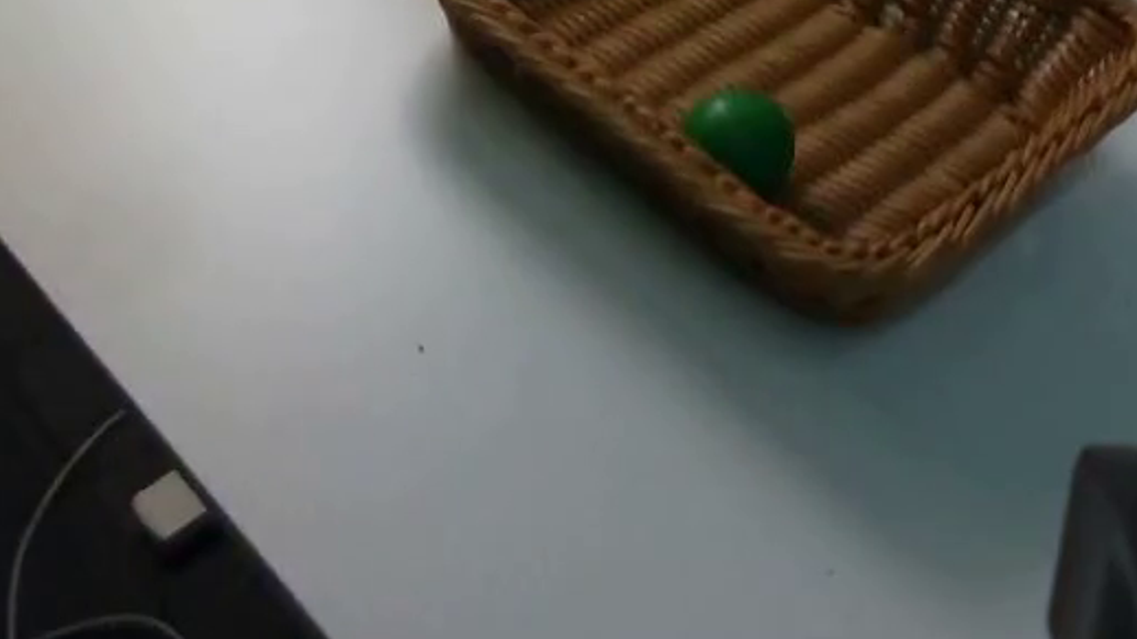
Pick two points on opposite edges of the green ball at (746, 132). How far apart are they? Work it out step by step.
Actual size ~ 4.1 cm
Opposite edges: (707, 99), (790, 168)
Size in pixels = sqrt((790 - 707)**2 + (168 - 99)**2) = 108 px
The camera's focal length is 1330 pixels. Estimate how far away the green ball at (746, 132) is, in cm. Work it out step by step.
Distance from the camera = focal length * actual size / size in pixels = 1330 * 4.1 / 108 = 50.5 cm
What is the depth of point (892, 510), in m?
0.434
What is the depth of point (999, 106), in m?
0.561
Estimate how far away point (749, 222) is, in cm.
44.4
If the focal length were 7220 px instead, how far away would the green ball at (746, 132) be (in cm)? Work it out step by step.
Distance from the camera = focal length * actual size / size in pixels = 7220 * 4.1 / 108 = 274.1 cm
